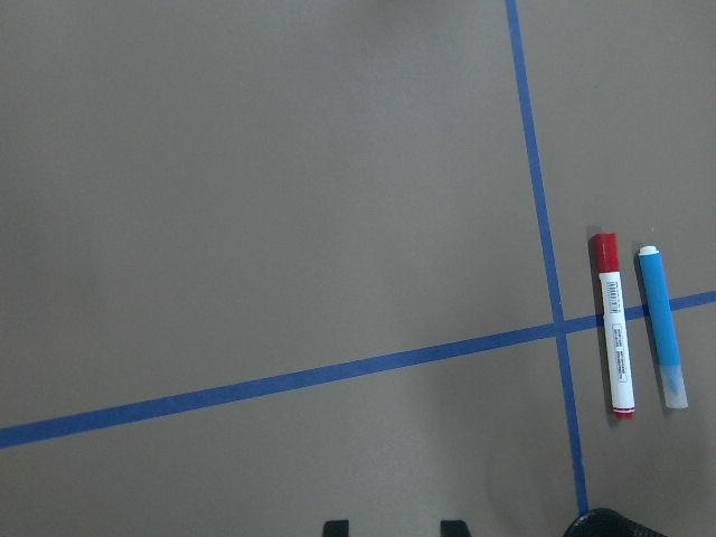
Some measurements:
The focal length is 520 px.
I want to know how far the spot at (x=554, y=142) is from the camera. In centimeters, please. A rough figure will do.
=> roughly 40 cm
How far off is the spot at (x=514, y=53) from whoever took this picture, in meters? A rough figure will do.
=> roughly 0.39 m
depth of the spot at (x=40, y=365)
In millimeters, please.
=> roughly 271 mm
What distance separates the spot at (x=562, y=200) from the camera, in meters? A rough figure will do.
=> roughly 0.40 m
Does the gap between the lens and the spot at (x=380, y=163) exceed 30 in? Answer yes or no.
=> no
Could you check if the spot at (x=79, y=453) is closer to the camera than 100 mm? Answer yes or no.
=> no
